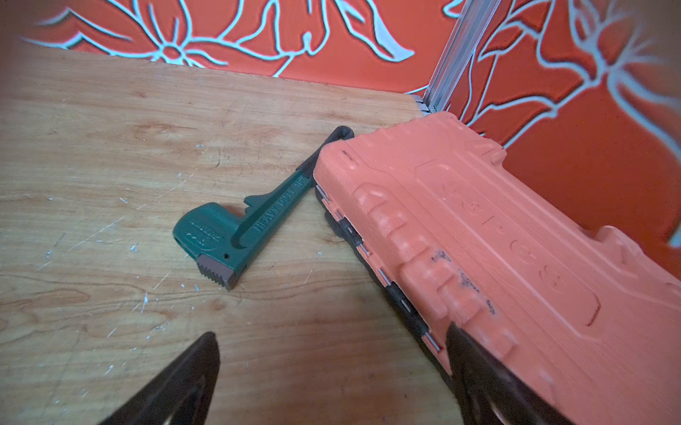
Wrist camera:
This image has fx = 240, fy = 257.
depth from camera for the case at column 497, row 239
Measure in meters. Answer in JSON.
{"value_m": 0.176}

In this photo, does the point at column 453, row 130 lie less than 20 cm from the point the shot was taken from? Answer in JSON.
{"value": false}

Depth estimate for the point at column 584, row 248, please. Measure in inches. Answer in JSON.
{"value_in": 7.4}

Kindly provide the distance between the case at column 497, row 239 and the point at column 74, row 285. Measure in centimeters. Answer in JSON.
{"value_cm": 29.5}

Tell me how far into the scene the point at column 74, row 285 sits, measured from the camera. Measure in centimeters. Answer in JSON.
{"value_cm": 15.8}

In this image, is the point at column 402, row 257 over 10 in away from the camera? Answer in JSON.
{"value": false}

